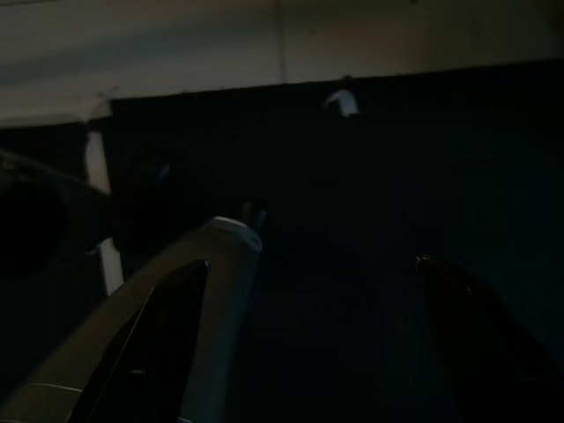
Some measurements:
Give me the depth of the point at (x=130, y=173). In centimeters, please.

63.0cm

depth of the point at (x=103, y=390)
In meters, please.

0.063m

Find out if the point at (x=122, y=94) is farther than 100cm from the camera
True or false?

false

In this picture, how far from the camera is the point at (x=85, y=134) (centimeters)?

63.6cm

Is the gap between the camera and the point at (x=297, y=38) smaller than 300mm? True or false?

false

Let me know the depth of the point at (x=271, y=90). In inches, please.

23.9in

